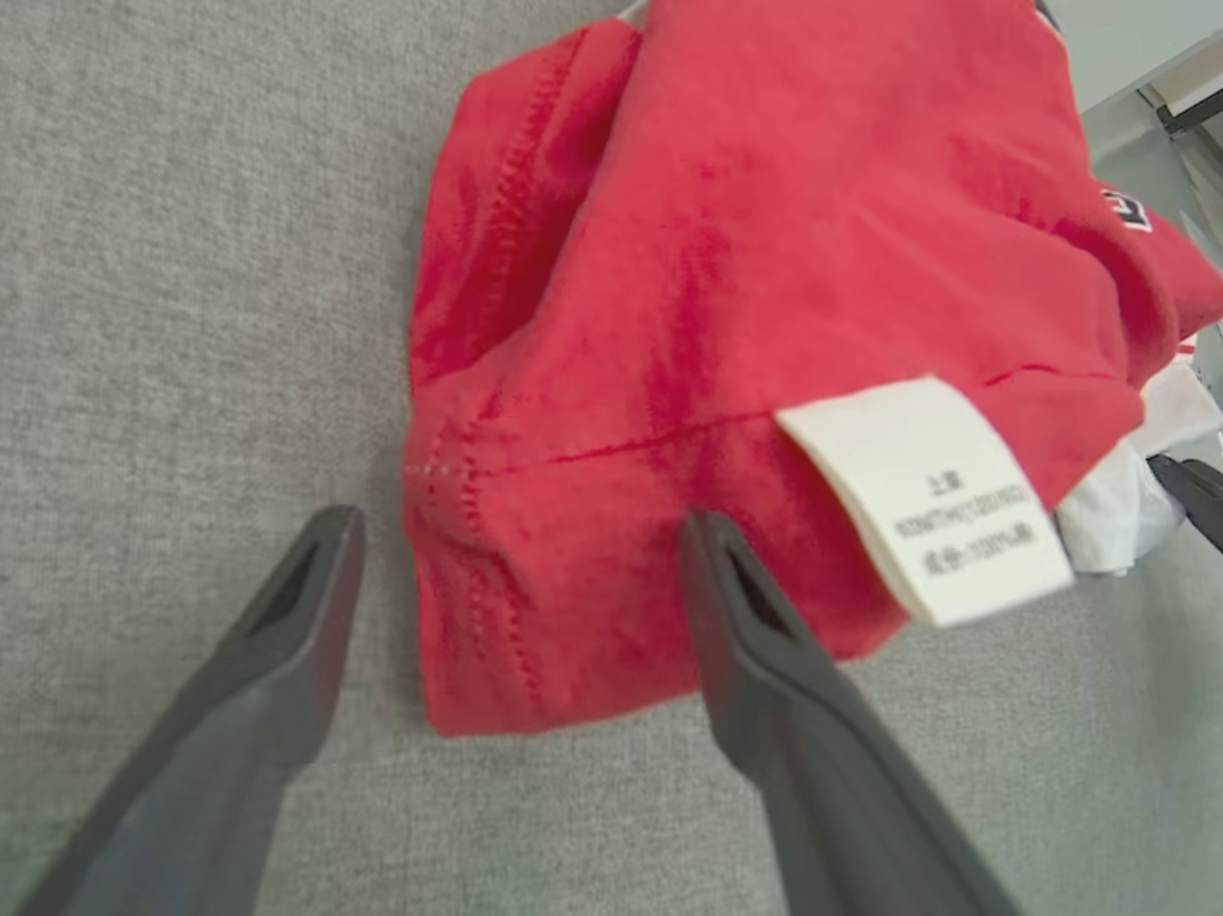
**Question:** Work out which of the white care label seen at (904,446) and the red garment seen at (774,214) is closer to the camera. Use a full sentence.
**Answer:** Between the white care label seen at (904,446) and the red garment seen at (774,214), the one closer to the camera is the white care label.

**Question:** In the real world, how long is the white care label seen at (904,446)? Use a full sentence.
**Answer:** The longest side of the white care label seen at (904,446) is approximately 1.3 in.

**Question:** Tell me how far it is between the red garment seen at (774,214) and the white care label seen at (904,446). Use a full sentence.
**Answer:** The straight-line distance between the red garment seen at (774,214) and the white care label seen at (904,446) is 1.7 in.

